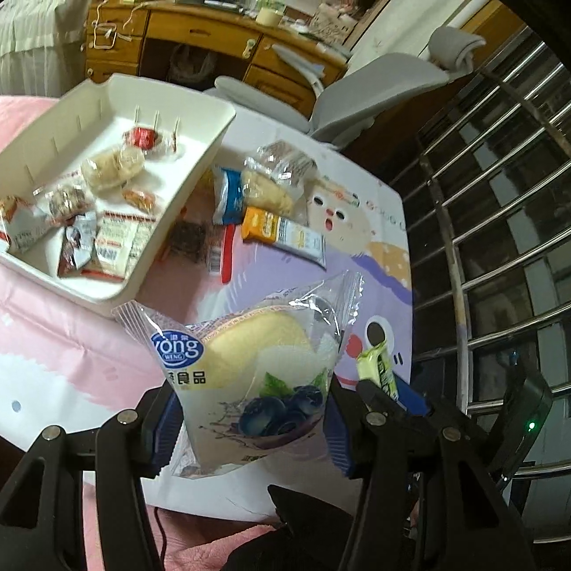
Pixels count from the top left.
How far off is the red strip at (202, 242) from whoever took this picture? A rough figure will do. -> 0.31 metres
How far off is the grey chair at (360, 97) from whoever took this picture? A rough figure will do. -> 0.50 metres
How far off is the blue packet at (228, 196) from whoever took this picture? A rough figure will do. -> 0.32 metres
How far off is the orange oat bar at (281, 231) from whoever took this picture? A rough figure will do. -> 0.34 metres
